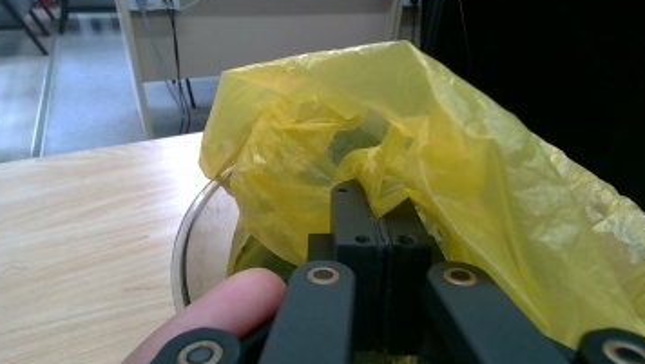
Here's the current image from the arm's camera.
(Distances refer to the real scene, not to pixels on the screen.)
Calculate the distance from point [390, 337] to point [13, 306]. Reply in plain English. Around 12.6 in.
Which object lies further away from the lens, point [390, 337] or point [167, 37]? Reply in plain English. Point [167, 37], by depth.
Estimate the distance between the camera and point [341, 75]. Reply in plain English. 5.4 in, roughly.
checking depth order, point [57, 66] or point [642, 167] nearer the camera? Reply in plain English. It's point [642, 167].
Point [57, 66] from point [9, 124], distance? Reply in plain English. They're about 32.6 in apart.
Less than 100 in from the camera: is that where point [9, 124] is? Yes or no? Yes.
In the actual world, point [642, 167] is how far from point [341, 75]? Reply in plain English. Roughly 43.5 in.
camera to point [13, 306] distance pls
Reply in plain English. That's 11.3 in.
